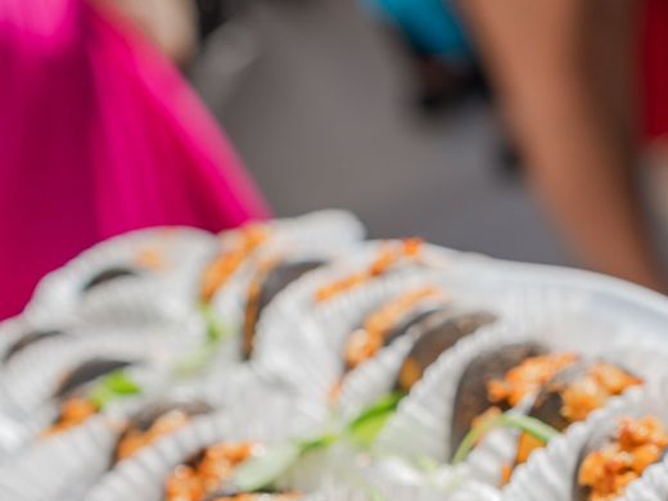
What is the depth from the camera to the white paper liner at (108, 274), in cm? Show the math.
Edge pixels: (22, 316), (217, 238)
True size parallel to the image plane: about 10.7 cm
Size in the image = sqrt((217 - 22)^2 + (316 - 238)^2) = 210 px
Focal length: about 2250 px
Distance = focal length * true size / size in the image = 2250 * 10.7 / 210 = 114.6 cm
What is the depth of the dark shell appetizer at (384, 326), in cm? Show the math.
Edge pixels: (344, 366), (432, 286)
True size parallel to the image plane: about 4.9 cm
Size in the image = sqrt((432 - 344)^2 + (366 - 286)^2) = 119 px
Distance = focal length * true size / size in the image = 2250 * 4.9 / 119 = 92.6 cm
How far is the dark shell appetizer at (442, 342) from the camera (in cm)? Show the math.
Edge pixels: (394, 388), (486, 312)
True size parallel to the image plane: about 4.7 cm
Size in the image = sqrt((486 - 394)^2 + (388 - 312)^2) = 119 px
Distance = focal length * true size / size in the image = 2250 * 4.7 / 119 = 88.9 cm
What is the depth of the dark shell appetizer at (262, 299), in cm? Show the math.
Edge pixels: (323, 260), (244, 358)
True size parallel to the image plane: about 5.7 cm
Size in the image = sqrt((323 - 244)^2 + (358 - 260)^2) = 126 px
Distance = focal length * true size / size in the image = 2250 * 5.7 / 126 = 101.8 cm
